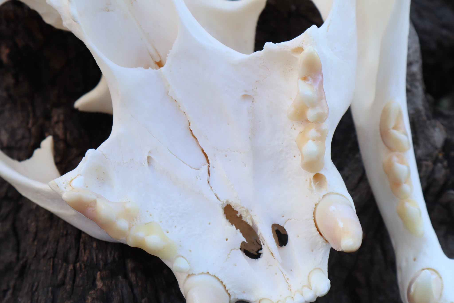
Prompt: Sanity check: how long is the hole in bone at <246, 232> really? I need it in millimetres. Leave out the unit.
Response: 21

Prompt: distance camera the hole in bone at <246, 232>
I need it in millimetres. Leave out the unit.
Response: 160

